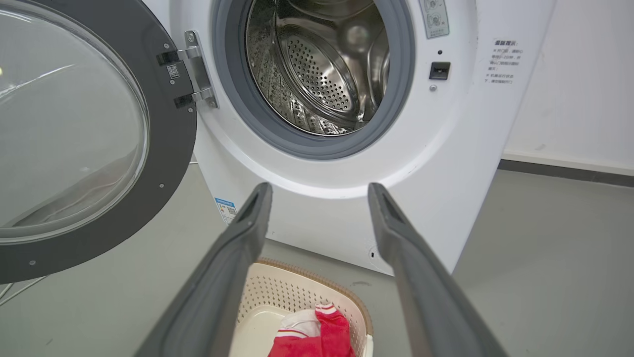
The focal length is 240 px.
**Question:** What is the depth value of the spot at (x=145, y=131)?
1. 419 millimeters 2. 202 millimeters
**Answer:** 1

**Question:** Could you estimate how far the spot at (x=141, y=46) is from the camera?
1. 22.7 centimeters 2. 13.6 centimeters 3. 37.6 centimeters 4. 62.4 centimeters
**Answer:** 3

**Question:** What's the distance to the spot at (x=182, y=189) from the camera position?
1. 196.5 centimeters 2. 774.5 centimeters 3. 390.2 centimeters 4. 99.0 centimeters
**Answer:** 4

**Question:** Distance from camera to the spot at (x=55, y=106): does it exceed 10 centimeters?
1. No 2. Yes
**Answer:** 2

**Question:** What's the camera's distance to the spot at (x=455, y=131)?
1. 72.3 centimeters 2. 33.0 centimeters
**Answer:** 2

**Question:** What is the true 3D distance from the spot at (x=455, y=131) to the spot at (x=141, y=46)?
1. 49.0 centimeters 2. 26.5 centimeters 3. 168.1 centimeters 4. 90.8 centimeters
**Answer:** 1

